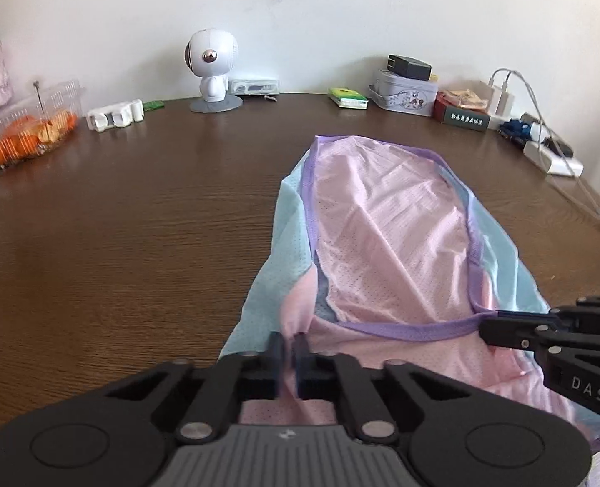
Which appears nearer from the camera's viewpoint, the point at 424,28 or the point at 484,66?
the point at 424,28

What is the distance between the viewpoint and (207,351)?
0.169m

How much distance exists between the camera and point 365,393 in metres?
0.072

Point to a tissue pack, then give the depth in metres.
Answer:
(347, 98), 0.469 metres

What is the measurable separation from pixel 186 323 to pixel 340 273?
4.20 inches

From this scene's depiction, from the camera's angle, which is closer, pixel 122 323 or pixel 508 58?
pixel 122 323

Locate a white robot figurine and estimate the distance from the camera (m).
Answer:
(212, 68), 0.397 m

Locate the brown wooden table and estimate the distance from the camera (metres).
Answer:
(122, 231), 0.239 metres

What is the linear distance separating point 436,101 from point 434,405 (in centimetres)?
56.1

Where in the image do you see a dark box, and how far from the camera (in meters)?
(462, 114), 0.471 meters

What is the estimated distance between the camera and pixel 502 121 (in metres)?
0.503

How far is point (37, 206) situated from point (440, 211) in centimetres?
44.1

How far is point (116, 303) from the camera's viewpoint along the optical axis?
0.187 metres

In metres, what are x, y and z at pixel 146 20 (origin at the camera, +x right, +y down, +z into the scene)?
(-0.265, -0.403, 0.397)

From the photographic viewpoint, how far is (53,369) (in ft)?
0.468

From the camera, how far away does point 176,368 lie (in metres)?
0.081

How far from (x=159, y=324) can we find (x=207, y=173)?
0.592ft

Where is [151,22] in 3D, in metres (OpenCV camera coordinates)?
(-0.255, -0.398, 0.402)

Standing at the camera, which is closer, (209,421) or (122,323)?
(209,421)

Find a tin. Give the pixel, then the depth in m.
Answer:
[406,92], 0.469 m

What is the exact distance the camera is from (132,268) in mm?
210

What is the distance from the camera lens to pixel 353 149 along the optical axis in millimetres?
350
